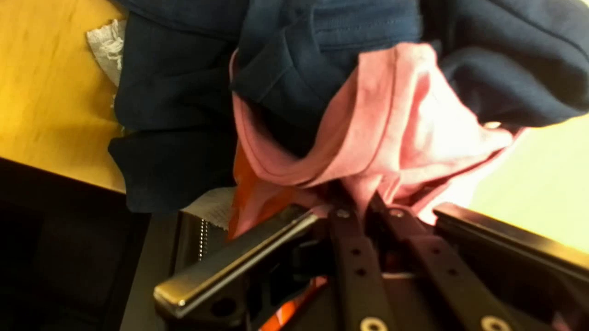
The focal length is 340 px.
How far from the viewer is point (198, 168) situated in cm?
27.1

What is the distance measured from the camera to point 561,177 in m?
0.391

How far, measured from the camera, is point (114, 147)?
0.855 ft

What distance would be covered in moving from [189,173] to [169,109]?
0.174ft

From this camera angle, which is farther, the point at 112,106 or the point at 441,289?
the point at 112,106

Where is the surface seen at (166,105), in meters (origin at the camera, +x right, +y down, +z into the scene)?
(-0.095, -0.046, 0.249)

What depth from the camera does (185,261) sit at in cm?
33.6

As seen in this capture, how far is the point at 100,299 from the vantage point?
116.7cm

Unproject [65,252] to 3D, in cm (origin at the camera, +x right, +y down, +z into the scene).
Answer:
(-73.4, 27.5, 107.9)

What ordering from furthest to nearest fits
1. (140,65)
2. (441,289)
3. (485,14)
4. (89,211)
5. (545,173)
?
(89,211), (545,173), (140,65), (485,14), (441,289)

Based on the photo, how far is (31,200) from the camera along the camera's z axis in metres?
1.004

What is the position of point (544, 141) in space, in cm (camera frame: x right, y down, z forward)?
(26.7, -2.7, 36.2)

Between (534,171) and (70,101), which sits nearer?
(70,101)

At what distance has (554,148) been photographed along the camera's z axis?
36.9 centimetres

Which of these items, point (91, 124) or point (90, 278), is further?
point (90, 278)

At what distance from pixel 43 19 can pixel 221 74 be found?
0.405 ft

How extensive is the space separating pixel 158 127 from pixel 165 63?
0.155 ft

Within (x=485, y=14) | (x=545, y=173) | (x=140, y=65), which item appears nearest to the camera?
(x=485, y=14)

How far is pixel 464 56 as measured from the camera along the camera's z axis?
0.508 feet

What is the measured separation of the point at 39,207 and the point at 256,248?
1.188 m

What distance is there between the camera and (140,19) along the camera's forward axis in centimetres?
23.3

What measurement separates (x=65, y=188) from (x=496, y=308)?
3.894 feet

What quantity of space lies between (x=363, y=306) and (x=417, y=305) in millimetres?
19
